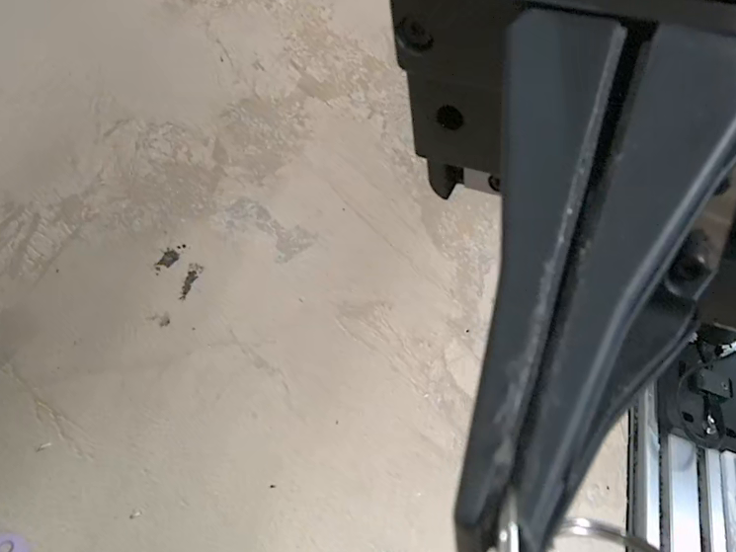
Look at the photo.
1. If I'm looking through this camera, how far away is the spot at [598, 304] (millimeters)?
93 millimeters.
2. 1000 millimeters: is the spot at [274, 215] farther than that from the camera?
Nope.
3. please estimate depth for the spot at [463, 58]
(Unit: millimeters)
135 millimeters.
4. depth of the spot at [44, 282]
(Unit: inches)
15.8 inches.
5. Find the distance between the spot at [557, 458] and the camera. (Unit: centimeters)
9.0 centimeters.
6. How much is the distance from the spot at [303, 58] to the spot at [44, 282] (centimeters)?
24.0 centimeters.
